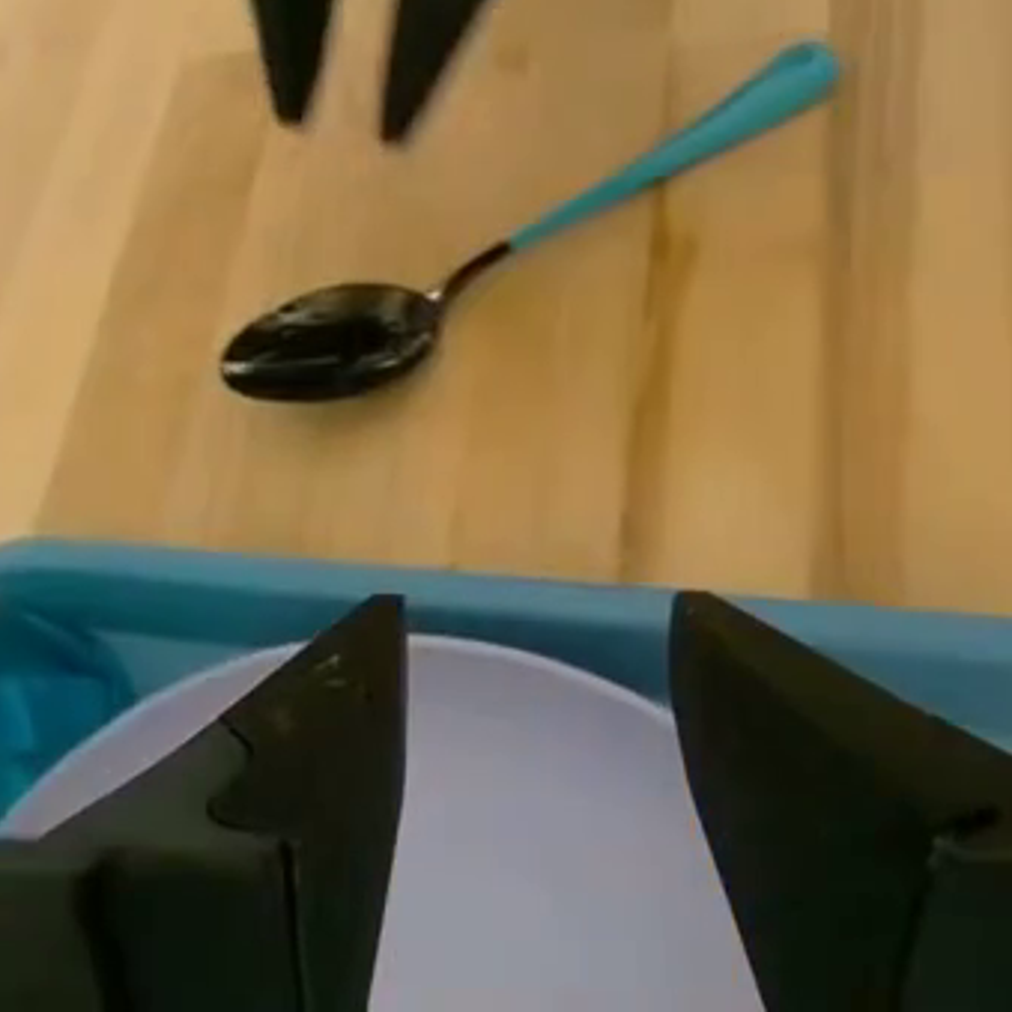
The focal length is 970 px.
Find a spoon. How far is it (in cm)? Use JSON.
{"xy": [335, 341], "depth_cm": 28.1}
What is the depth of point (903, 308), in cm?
25.6
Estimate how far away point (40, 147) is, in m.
0.38
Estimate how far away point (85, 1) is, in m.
0.41
